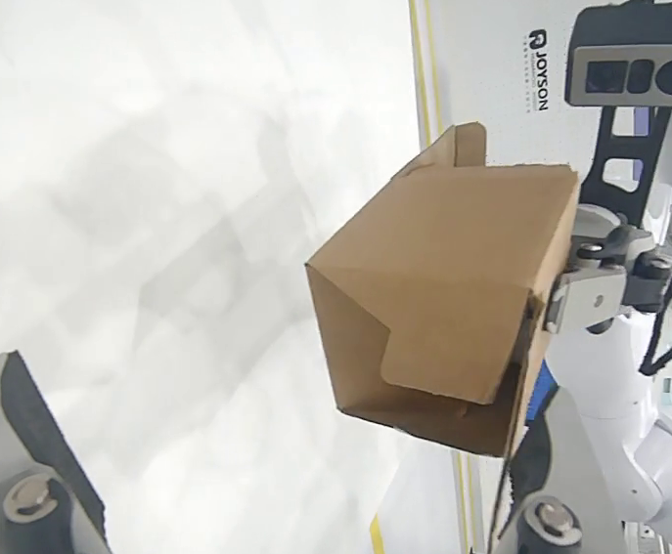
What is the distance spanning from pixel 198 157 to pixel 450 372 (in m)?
0.193

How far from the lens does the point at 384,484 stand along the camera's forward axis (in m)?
0.563

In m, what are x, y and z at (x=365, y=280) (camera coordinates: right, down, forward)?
(0.010, 0.002, 0.172)

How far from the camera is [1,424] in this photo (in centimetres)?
7.5

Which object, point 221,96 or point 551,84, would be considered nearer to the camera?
point 221,96

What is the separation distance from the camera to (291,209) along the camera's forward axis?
37.3cm

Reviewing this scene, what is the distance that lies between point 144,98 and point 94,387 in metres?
0.144

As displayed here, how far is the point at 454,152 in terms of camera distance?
261mm

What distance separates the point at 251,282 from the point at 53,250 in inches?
5.67

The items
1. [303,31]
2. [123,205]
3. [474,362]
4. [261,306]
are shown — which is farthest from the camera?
[303,31]

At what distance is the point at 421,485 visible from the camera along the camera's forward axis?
266.8cm

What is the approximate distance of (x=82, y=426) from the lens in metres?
0.192

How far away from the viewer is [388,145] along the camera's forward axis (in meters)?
0.577

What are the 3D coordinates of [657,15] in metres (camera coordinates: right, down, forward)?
(0.140, -0.114, 0.226)

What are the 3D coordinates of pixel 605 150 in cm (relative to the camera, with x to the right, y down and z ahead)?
(15.3, -7.1, 28.8)

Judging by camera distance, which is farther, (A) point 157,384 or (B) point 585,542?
(A) point 157,384

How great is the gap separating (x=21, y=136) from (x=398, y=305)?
0.518 feet

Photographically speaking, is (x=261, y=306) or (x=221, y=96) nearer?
(x=221, y=96)

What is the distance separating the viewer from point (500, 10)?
274.5 cm

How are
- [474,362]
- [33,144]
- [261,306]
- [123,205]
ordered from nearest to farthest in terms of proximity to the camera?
1. [474,362]
2. [33,144]
3. [123,205]
4. [261,306]

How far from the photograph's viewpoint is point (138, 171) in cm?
23.5

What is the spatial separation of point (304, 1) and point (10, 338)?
1.141 feet

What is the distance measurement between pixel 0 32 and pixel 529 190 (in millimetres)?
207
